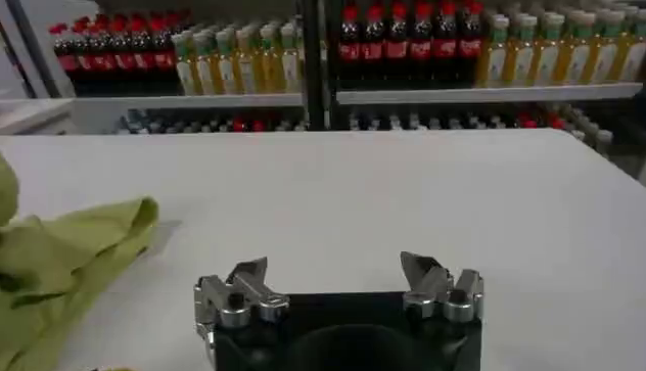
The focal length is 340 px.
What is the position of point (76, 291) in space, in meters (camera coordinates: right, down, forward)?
(-0.235, 0.101, 0.320)

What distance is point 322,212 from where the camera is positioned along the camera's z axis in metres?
0.412

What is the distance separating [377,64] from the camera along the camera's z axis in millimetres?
1049

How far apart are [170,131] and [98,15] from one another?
1.684ft

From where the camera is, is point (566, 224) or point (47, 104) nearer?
point (566, 224)

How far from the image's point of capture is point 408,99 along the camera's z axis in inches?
41.52

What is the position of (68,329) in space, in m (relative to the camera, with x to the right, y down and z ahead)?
(-0.215, 0.122, 0.284)

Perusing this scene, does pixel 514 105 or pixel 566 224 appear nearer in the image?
pixel 566 224

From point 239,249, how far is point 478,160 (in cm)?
36.7

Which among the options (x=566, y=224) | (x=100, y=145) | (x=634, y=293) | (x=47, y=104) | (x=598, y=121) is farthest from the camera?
(x=598, y=121)

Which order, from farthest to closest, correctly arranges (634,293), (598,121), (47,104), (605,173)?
(598,121) > (47,104) > (605,173) > (634,293)

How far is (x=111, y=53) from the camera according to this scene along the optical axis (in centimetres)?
113.5

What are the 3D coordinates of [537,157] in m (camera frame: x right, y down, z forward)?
(0.323, -0.042, 0.503)

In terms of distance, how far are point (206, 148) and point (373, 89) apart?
0.635 metres

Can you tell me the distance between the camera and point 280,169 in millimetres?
515

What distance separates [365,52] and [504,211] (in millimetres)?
776

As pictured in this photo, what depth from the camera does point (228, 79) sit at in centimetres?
112.4

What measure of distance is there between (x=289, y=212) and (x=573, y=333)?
29.7 centimetres

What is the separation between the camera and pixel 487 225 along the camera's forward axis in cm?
37.3

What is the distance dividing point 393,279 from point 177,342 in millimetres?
191

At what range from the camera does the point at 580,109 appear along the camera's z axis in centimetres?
118.0

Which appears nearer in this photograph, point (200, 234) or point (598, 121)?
point (200, 234)

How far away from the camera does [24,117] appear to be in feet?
2.806
